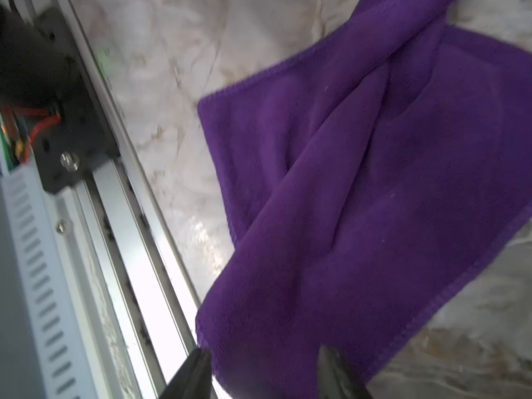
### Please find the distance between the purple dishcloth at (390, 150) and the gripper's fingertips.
14 cm

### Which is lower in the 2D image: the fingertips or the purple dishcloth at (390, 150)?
the fingertips

